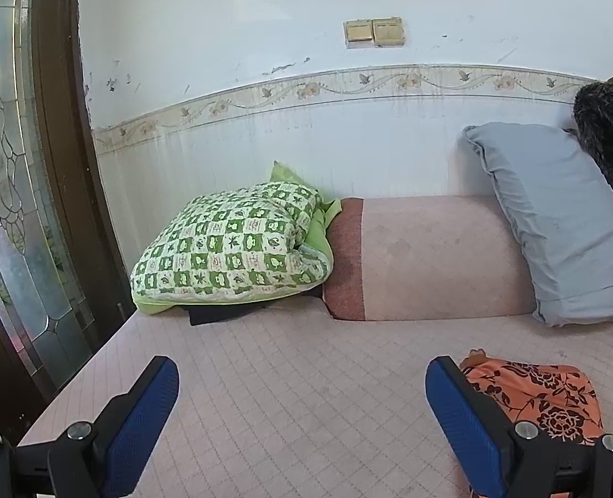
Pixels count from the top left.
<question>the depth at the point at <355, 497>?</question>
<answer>0.353 metres</answer>
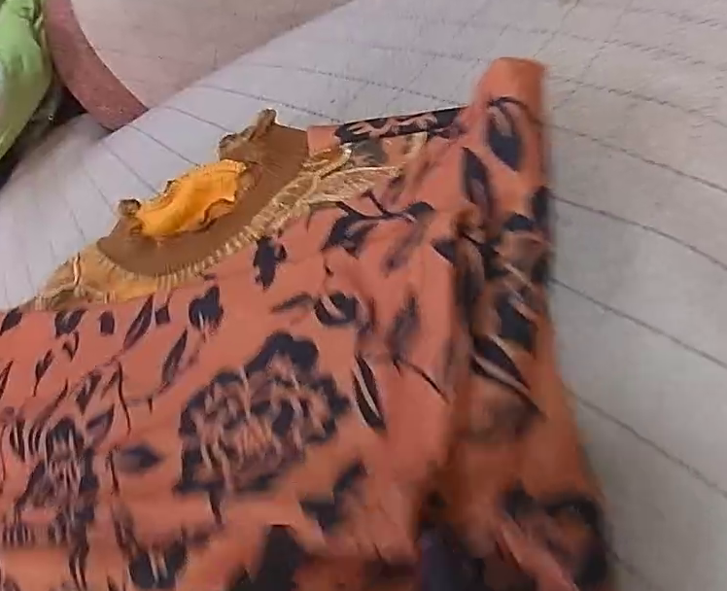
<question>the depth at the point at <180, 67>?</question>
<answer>0.553 metres</answer>
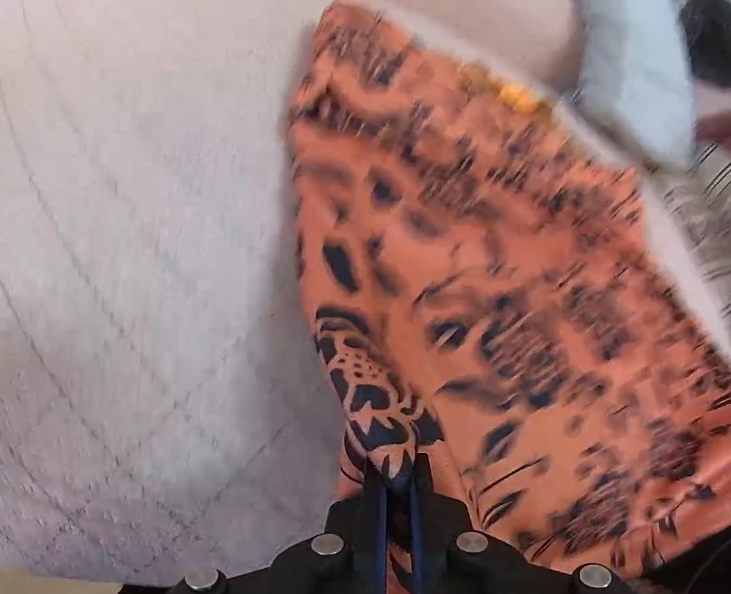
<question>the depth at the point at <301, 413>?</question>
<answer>0.182 metres</answer>
